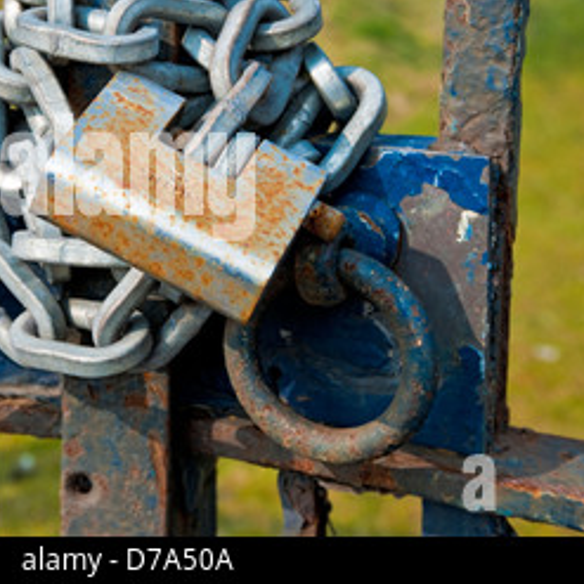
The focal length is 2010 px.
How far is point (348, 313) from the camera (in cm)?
70.9
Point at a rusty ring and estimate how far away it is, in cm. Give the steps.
Location: (353, 436)
Edges: (263, 431), (426, 322)
Size in pixels = sqrt((426 - 263)^2 + (431 - 322)^2) = 196 px
Physical size: about 6.5 cm
Distance from the camera = focal length * physical size / size in pixels = 2010 * 6.5 / 196 = 66.7 cm
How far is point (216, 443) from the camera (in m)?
0.731
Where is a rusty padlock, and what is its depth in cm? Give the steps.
Location: (178, 197)
Edges: (55, 143), (289, 247)
Size in pixels = sqrt((289 - 55)^2 + (247 - 143)^2) = 256 px
Physical size: about 8.2 cm
Distance from the camera = focal length * physical size / size in pixels = 2010 * 8.2 / 256 = 64.4 cm
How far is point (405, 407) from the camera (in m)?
0.658
